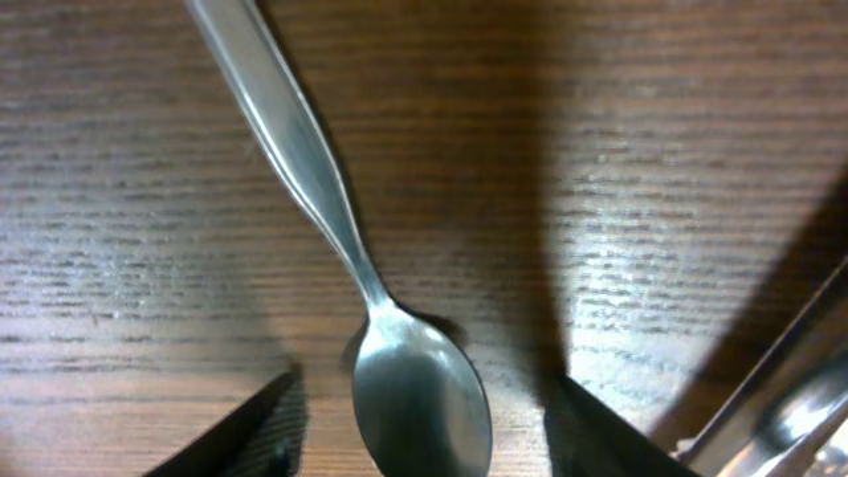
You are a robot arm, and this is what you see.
The gripper tips — how far from the spoon located at (x=419, y=395)? Answer in a sentence.
I estimate 0.2 in.
